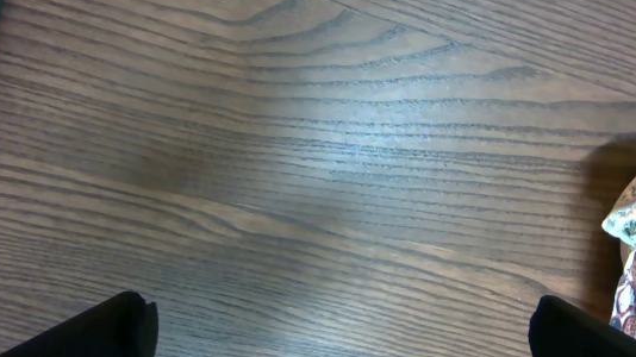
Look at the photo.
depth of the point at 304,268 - 0.226 m.
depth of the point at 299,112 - 0.218 m.
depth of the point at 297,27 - 0.214 m.
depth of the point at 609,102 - 0.233 m.
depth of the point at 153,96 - 0.211 m.
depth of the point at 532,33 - 0.225 m.
